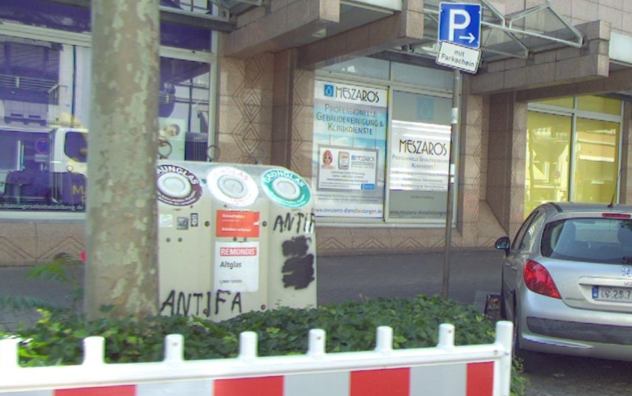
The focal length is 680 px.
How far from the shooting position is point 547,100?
51.3 ft

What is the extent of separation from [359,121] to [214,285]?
802 cm

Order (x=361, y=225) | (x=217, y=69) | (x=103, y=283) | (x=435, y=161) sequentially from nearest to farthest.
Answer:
(x=103, y=283), (x=217, y=69), (x=361, y=225), (x=435, y=161)

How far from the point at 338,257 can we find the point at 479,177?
5.18m

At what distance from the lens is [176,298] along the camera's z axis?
17.9 ft

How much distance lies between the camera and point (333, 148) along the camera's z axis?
12.9 metres

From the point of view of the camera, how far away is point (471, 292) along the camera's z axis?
8.97m

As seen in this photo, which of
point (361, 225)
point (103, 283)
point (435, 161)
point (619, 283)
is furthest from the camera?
point (435, 161)

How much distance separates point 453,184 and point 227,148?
5.09m

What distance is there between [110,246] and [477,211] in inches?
512

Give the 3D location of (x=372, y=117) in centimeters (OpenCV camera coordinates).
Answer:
(113, -151, 1331)

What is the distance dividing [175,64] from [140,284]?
9.66m

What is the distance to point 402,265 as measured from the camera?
11.0 meters

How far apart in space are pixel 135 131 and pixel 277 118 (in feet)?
32.1

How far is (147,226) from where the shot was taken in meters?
2.82

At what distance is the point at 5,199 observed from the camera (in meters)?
10.4

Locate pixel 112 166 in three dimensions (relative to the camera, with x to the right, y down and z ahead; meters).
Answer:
(-0.79, -0.12, 2.75)

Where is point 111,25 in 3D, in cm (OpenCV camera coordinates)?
(-79, -65, 275)

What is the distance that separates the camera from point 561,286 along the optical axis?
5.42 m

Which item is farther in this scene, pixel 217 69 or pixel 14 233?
pixel 217 69

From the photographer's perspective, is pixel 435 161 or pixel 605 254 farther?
pixel 435 161

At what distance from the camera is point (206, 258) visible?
565cm

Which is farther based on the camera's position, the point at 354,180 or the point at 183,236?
the point at 354,180
